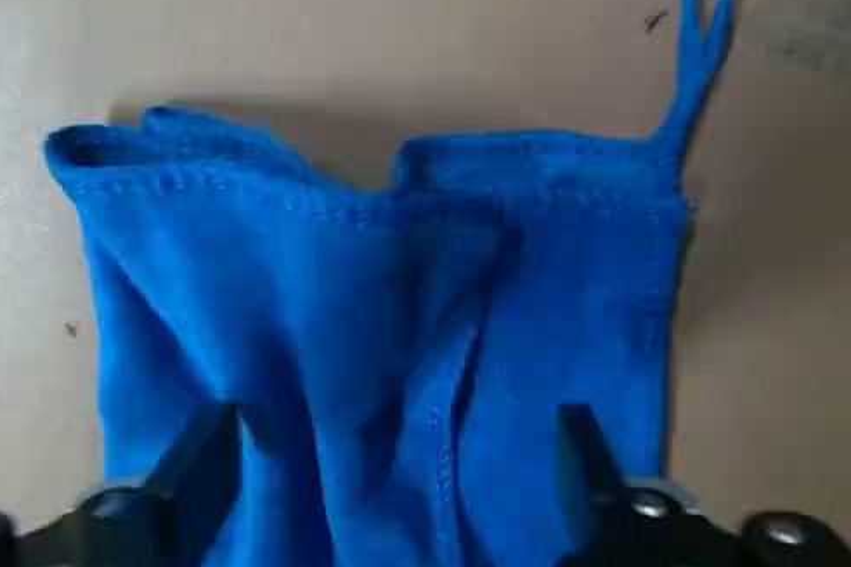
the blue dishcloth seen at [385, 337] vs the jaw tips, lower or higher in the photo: Higher.
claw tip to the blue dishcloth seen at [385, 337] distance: 23 mm.
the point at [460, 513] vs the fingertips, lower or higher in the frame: Lower.
